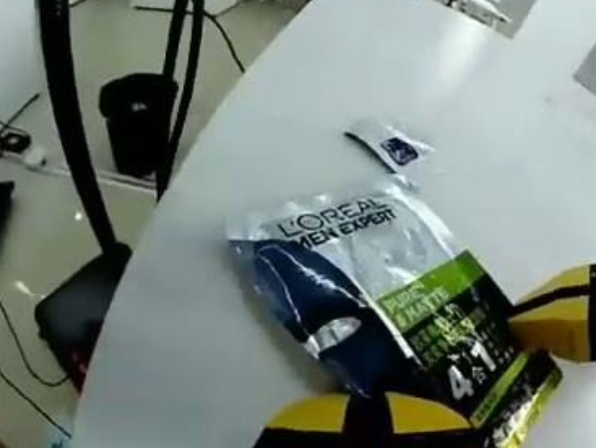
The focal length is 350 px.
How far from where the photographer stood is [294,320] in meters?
0.13

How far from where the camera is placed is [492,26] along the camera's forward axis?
190.0 centimetres

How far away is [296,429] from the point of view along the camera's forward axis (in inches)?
3.10

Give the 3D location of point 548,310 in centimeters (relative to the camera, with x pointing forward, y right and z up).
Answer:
(12.5, 11.5, -4.1)

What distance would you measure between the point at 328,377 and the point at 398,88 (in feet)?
0.88

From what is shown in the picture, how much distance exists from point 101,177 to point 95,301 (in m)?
0.53

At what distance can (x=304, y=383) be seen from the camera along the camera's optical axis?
0.12 metres

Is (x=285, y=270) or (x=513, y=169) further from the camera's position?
(x=513, y=169)

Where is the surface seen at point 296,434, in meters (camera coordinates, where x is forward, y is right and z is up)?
(0.077, -0.003, -0.054)

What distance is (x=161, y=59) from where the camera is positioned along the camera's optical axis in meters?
1.64

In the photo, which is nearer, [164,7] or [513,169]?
[513,169]

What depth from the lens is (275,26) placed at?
2232mm

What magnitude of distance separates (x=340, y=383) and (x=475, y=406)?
5.9cm

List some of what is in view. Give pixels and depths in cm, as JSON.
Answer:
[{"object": "small sample sachet", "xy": [392, 145], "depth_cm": 22.8}, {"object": "white table", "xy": [541, 151], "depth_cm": 30.1}]

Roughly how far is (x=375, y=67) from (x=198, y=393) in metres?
0.32

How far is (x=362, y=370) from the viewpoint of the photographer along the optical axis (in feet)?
0.40

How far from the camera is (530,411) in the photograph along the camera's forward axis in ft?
0.37

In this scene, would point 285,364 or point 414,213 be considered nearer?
point 285,364
